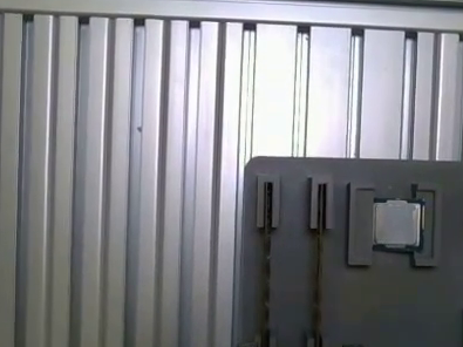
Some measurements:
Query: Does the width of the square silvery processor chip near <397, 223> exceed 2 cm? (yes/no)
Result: yes
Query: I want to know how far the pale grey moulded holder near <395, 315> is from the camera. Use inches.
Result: The pale grey moulded holder near <395, 315> sits about 13.1 in away.
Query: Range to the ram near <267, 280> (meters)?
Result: I'd say 0.328 m.
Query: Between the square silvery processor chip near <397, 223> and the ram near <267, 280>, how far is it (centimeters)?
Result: It comes to 9.9 cm.
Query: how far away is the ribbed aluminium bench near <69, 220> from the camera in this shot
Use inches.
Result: It's roughly 13.1 in from the lens.
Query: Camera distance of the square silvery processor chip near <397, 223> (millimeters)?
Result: Maybe 322 mm.
